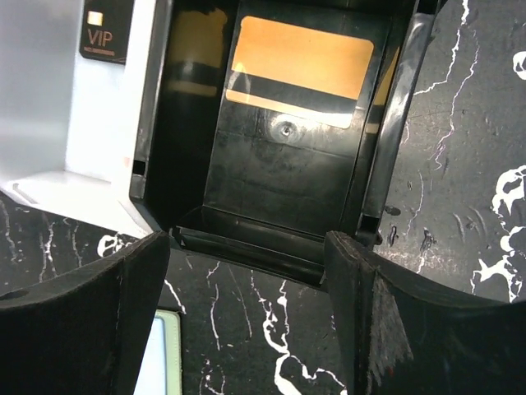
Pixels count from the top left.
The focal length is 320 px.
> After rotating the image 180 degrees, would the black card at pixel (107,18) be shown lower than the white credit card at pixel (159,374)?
yes
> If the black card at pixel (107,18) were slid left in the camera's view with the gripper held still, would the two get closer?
no
